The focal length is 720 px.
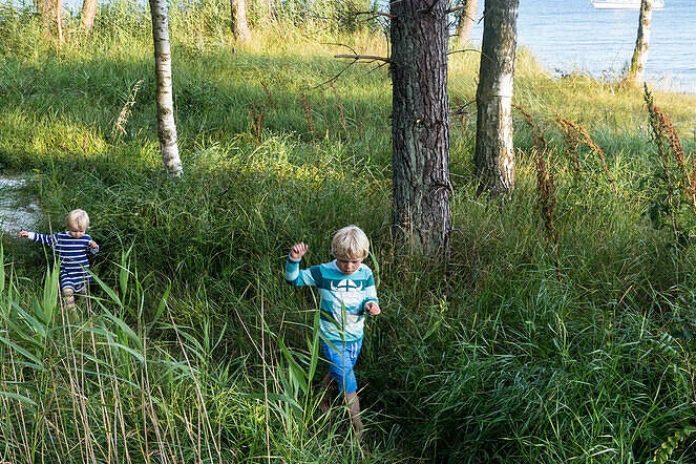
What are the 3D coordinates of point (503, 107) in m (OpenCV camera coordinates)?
(1.49, -1.19, 6.95)

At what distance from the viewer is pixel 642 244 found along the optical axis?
5114 mm

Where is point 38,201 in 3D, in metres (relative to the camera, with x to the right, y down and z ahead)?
(-3.17, -0.31, 7.39)

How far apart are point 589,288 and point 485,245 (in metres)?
0.84

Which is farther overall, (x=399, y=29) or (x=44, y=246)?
(x=44, y=246)

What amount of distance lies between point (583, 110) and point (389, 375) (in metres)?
7.69

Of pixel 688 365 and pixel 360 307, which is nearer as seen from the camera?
pixel 688 365

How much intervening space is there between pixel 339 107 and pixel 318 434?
5.45 meters

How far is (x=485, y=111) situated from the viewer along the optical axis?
22.9 feet

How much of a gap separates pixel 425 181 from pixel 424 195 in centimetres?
11

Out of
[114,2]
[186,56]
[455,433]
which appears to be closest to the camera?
[455,433]

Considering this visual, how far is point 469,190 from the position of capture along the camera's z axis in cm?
684

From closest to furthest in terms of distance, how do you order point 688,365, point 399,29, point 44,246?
point 688,365
point 399,29
point 44,246

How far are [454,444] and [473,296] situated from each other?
115 centimetres

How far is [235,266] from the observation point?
18.6ft

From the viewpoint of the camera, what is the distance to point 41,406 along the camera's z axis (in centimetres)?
316

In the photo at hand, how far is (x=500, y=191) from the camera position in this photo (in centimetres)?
692

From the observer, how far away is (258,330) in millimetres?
4708

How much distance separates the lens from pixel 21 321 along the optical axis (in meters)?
3.83

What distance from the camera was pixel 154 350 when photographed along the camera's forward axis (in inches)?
151

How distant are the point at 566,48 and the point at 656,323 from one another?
4028 centimetres

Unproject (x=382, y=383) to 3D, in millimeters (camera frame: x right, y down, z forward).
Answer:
(217, 948, 4461)

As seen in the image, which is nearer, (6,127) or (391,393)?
(391,393)
